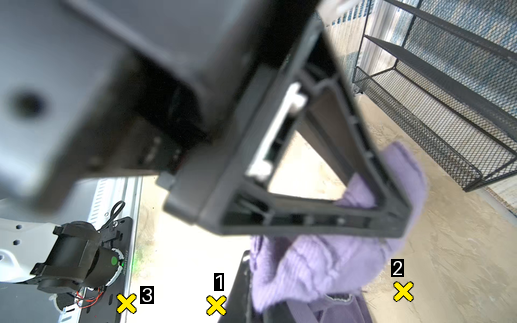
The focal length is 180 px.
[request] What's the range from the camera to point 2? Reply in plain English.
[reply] Point 2 sits 29.6 cm from the camera.
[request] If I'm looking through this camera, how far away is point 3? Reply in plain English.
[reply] Point 3 sits 34.3 cm from the camera.
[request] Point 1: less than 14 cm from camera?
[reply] no
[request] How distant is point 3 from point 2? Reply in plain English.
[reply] Going straight from point 2 to point 3 covers 49.2 cm.
